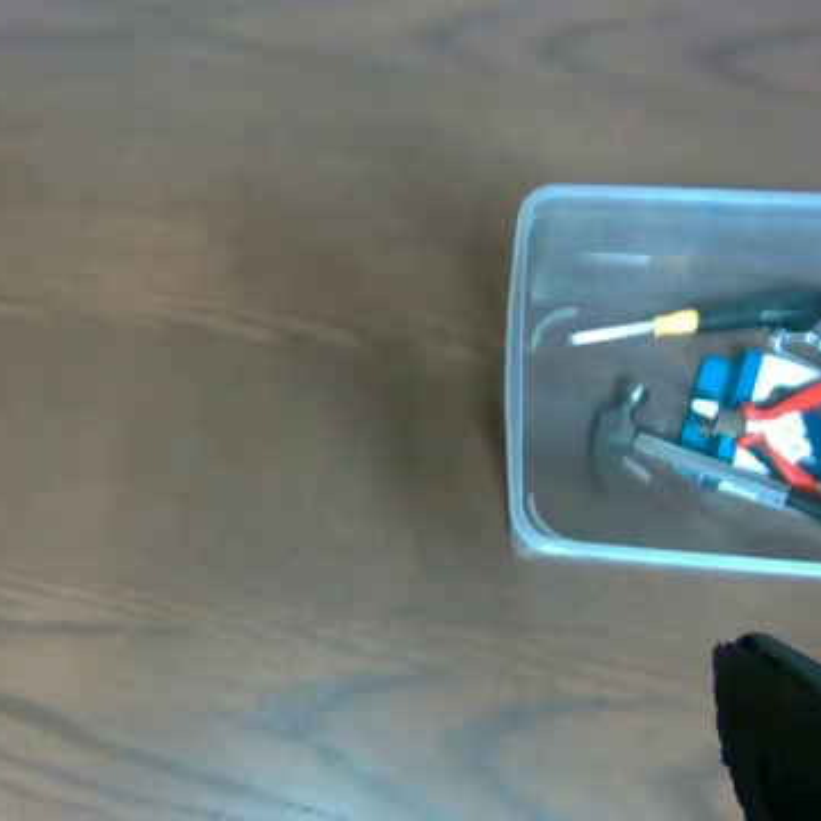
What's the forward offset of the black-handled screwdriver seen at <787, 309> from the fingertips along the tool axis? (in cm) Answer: 33.4
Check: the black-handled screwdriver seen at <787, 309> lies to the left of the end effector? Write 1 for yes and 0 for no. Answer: 0
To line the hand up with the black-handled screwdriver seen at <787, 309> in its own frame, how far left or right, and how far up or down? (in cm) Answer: 24.5 right / 6.1 down
